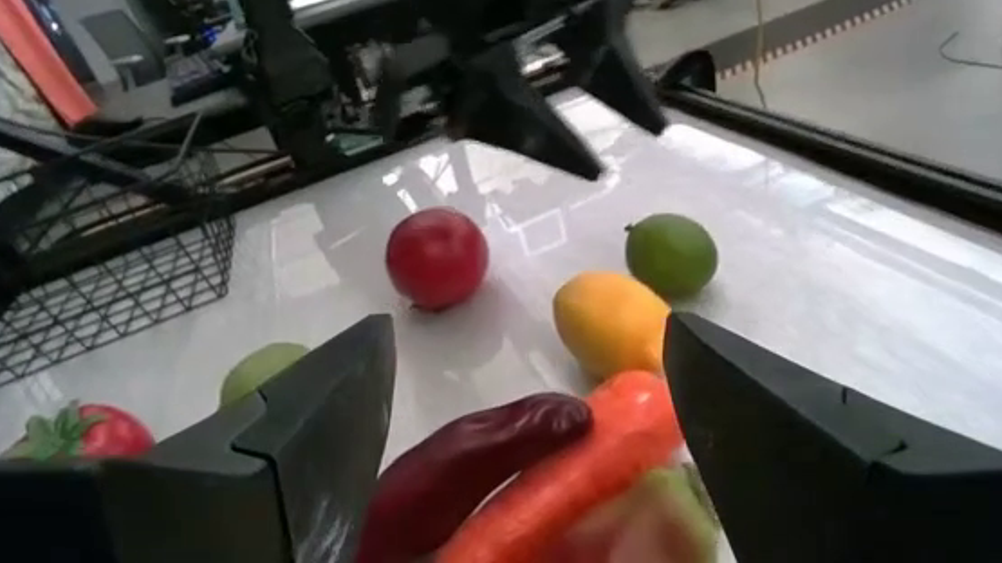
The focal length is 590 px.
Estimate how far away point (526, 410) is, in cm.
23.7
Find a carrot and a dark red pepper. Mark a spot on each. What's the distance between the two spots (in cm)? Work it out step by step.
Carrot: at (524, 518), depth ≈ 22.7 cm
Dark red pepper: at (439, 480), depth ≈ 22.8 cm
Offset in the image plane ≈ 3.6 cm
Depth offset = 22.8 − 22.7 = 0.1 cm
Total distance = √(offset in the image plane² + depth offset²) = √(3.6² + 0.1²) = 3.6 cm
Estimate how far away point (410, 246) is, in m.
0.383
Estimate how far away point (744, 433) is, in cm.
8.0
